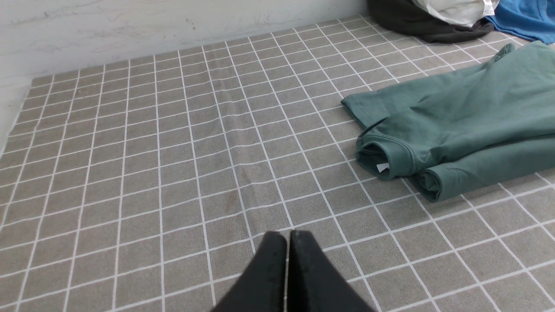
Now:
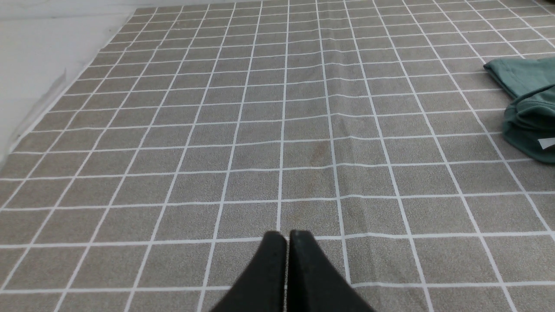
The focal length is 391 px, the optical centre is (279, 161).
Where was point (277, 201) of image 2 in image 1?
[206, 251]
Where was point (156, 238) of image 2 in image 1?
[116, 306]
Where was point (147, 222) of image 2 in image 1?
[105, 294]
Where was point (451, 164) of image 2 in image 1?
[325, 192]
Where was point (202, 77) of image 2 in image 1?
[117, 147]
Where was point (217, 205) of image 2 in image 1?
[158, 266]
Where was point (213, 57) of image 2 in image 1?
[122, 124]
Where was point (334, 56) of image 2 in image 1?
[228, 107]
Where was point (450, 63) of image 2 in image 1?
[317, 100]
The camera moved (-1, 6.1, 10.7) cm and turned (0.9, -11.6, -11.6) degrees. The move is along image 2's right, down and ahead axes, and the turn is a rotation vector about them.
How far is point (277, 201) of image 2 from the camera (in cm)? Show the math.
In image 1: (206, 251)
Lens distortion: small
Corrected for the turn = (206, 251) rotated by (-0.9, 11.6, 11.6) degrees = (269, 247)
Shift in y = 247 - 201 = 46 px
Pixels from centre = 247 - 161 = 86 px
Depth = (focal length · move down - pixels from centre · move ahead) / shift = (391 · 6.1 - 86 · 10.7) / 46 = (2385.1 - 920.2) / 46 = 1464.9 / 46 = 31.8 cm
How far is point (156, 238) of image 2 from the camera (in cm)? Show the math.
In image 1: (116, 306)
Lens distortion: small
Corrected for the turn = (116, 306) rotated by (-0.9, 11.6, 11.6) degrees = (178, 277)
Shift in y = 277 - 238 = 39 px
Pixels from centre = 277 - 161 = 116 px
Depth = (focal length · move down - pixels from centre · move ahead) / shift = (391 · 6.1 - 116 · 10.7) / 39 = (2385.1 - 1241.2) / 39 = 1143.9 / 39 = 29.3 cm
